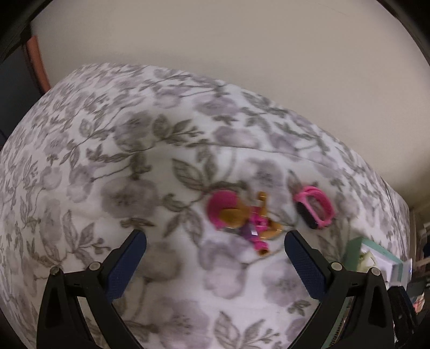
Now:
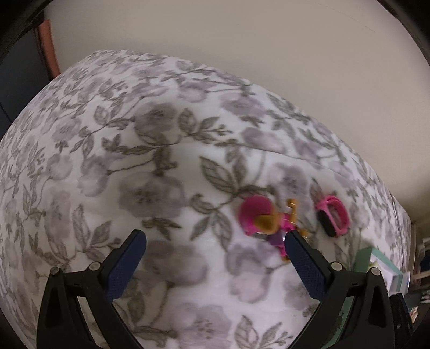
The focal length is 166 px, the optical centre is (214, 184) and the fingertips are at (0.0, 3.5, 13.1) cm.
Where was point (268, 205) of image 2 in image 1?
[234, 199]
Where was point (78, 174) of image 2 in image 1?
[67, 183]
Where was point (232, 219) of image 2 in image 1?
[203, 215]
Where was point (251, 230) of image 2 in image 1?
[220, 225]
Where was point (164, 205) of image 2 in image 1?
[140, 206]
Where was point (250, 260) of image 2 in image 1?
[223, 255]
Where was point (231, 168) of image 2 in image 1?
[202, 167]
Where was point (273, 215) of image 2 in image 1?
[240, 209]
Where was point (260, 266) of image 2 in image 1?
[234, 261]
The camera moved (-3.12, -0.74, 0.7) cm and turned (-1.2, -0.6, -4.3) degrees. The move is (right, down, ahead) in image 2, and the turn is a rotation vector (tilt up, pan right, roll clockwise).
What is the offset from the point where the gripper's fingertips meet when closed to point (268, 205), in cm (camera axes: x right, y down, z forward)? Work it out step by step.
In image 1: (234, 199)
Lens distortion: too large to triangulate
Depth by eye ≈ 14.3 cm
Right of the camera ≈ 4.9 cm
Down from the camera ≈ 1.9 cm
Offset = (right, down, depth) - fingertips = (4.9, 1.9, 14.3) - (0.0, 3.5, 13.1) = (4.9, -1.6, 1.2) cm
Between the fingers? no
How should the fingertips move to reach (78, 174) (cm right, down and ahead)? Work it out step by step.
In image 1: (67, 183)
Lens distortion: too large to triangulate
Depth by eye ≈ 16.0 cm
Right of the camera ≈ -17.5 cm
Down from the camera ≈ -1.4 cm
Offset = (right, down, depth) - fingertips = (-17.5, -1.4, 16.0) - (0.0, 3.5, 13.1) = (-17.5, -4.9, 2.9) cm
Between the fingers? no
